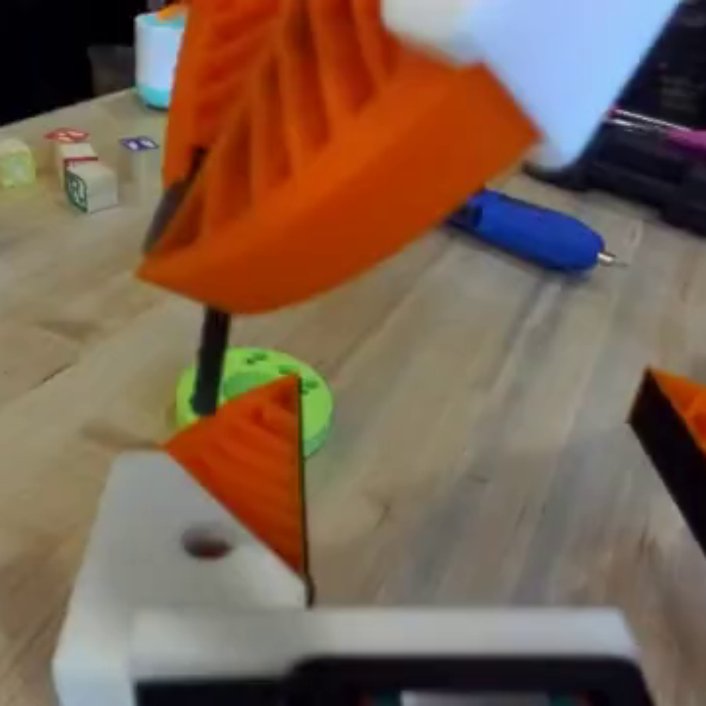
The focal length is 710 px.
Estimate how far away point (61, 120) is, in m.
0.746
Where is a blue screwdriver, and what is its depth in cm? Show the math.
Location: (538, 234)
Edges: (525, 259), (545, 208)
Apparent size = √((545 − 525)² + (259 − 208)²) = 55 px
Real size ≈ 4.5 cm
Depth = focal length × real size ÷ apparent size = 710 × 4.5 ÷ 55 = 58.1 cm
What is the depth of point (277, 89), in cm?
9.7
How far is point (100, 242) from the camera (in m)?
0.558
